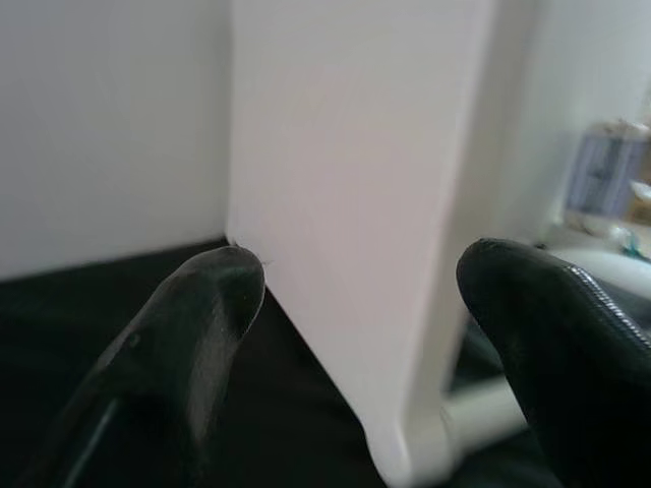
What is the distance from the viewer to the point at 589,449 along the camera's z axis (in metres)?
0.063

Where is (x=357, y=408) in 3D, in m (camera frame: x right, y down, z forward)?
(0.023, 0.122, 0.296)

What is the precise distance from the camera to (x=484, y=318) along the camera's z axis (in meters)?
0.093

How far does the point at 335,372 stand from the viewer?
32.1 cm

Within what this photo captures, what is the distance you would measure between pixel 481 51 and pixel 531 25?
0.78 inches

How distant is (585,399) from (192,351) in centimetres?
6.1

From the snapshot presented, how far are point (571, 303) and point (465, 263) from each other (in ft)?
0.113

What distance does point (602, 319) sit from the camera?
64mm

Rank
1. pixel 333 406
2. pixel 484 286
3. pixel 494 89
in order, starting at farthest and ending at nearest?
pixel 333 406 > pixel 494 89 > pixel 484 286

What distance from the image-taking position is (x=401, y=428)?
0.824 ft

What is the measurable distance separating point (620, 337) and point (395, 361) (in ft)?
0.646

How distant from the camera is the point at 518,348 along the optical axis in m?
0.078

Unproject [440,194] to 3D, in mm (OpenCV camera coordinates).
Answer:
(55, -21, 197)

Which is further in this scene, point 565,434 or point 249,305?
point 249,305

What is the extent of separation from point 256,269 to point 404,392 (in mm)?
179

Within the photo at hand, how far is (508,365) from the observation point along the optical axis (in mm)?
83

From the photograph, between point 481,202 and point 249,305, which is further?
point 481,202

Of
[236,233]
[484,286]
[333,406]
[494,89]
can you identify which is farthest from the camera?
[236,233]

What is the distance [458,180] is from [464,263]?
9.5cm

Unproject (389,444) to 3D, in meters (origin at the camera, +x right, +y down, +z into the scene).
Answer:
(0.040, 0.132, 0.262)

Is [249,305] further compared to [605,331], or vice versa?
[249,305]

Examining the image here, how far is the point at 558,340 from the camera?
6.7 cm

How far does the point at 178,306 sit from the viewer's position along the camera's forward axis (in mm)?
69
